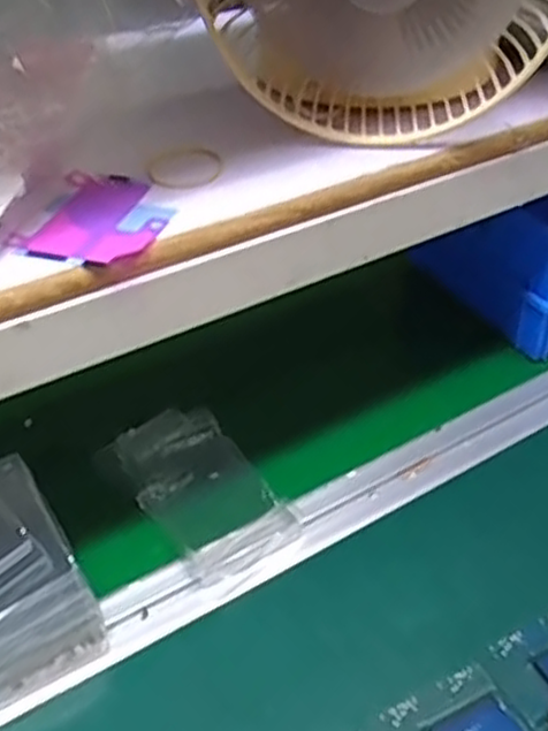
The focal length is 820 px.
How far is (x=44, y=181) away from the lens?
1.384 ft

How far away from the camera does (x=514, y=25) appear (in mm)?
445

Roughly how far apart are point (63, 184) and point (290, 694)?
0.297 meters

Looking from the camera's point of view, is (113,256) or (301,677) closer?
(113,256)

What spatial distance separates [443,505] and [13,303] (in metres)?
0.323

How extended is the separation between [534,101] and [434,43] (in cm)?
16.9

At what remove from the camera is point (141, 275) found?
0.388 metres

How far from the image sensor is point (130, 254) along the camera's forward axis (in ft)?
1.253

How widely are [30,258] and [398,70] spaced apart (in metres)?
0.250

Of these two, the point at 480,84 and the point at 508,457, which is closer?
the point at 480,84

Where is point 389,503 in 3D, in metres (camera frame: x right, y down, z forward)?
(0.078, 0.092, 0.559)

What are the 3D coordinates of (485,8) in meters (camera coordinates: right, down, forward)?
(0.121, -0.204, 0.451)

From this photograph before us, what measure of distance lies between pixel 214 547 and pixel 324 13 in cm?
33.6

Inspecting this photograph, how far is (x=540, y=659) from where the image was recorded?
46.4 centimetres

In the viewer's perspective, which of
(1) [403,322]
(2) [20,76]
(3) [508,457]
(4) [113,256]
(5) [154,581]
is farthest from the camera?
(1) [403,322]

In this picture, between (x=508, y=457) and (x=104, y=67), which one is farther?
(x=508, y=457)

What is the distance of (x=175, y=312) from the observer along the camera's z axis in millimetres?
752

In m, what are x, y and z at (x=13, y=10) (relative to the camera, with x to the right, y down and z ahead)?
(-0.137, -0.186, 0.418)

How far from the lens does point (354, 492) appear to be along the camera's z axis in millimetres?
569

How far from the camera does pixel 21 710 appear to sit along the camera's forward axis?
1.506 feet

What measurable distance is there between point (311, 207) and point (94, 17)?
0.531 feet

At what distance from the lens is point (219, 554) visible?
1.738 feet

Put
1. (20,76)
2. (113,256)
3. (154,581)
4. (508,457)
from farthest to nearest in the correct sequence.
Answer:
(508,457) > (154,581) > (20,76) > (113,256)
